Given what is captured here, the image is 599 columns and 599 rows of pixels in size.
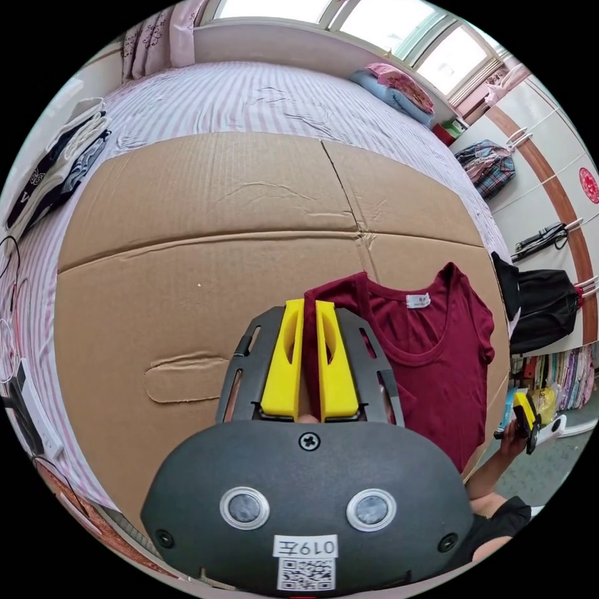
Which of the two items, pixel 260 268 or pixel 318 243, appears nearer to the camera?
pixel 260 268

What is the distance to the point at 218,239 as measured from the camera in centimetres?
25.7

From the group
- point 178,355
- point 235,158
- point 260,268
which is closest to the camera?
point 178,355

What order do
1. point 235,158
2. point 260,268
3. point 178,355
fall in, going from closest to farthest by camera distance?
point 178,355 → point 260,268 → point 235,158

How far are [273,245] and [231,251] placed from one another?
68 millimetres

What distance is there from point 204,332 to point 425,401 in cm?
43.0

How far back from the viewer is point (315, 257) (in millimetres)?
295

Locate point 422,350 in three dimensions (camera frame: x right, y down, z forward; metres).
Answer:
(0.250, 0.104, 0.308)

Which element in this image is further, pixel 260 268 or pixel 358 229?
pixel 358 229

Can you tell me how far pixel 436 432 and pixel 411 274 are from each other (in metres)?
0.38

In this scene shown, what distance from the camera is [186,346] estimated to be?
21.3 centimetres

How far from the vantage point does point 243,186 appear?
0.29 meters

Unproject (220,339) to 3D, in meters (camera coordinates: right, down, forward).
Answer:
(-0.107, 0.053, 0.228)

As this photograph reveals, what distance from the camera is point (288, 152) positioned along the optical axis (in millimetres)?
346

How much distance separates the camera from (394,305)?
309 mm

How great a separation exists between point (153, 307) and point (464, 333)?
68.7 centimetres

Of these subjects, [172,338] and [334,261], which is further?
[334,261]

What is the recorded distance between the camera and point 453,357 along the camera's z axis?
0.33 meters

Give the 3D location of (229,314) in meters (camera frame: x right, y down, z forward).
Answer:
(-0.098, 0.020, 0.239)

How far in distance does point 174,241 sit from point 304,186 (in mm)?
265

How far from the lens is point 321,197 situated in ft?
1.09

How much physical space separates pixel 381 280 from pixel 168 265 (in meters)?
0.37

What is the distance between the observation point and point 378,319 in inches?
11.62
